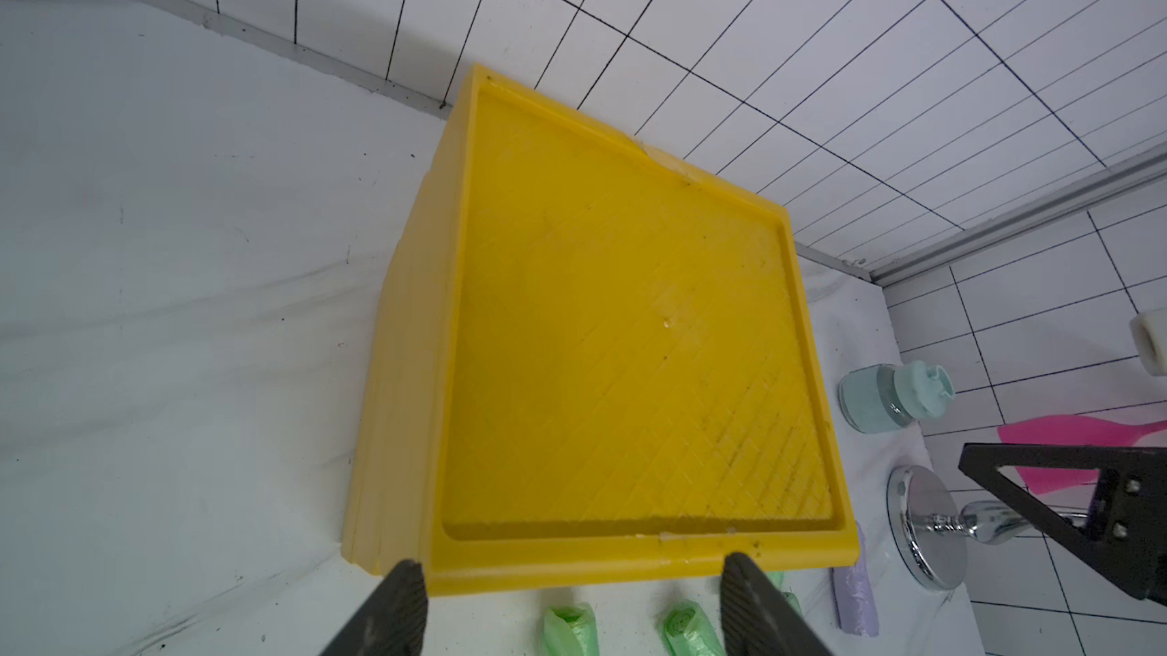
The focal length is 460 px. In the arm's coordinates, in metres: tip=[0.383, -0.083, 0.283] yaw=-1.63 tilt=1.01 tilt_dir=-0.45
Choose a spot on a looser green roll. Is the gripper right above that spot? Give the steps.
Looser green roll: pixel (569, 639)
Spot straight below the gripper: (479, 564)
Offset right in the image ≈ 0.143 m
Offset up in the image ≈ -0.054 m
Image right, in the arm's axes = (cos(yaw), sin(yaw)) = (cos(-1.63), sin(-1.63)) = (-0.059, -0.998)
Image up, in the arm's axes = (-sin(yaw), cos(yaw)) = (0.998, -0.059)
Move = offset right * image right + offset up * image up = 0.143 * (-0.059, -0.998) + (-0.054) * (0.998, -0.059) = (-0.062, -0.140) m
New position = tip + move = (0.383, -0.083) + (-0.062, -0.140) = (0.321, -0.223) m
Distance to move = sqrt((-0.062)^2 + (-0.140)^2) = 0.153 m
Lined up (within 0.02 m)? 0.153 >= 0.02, so no
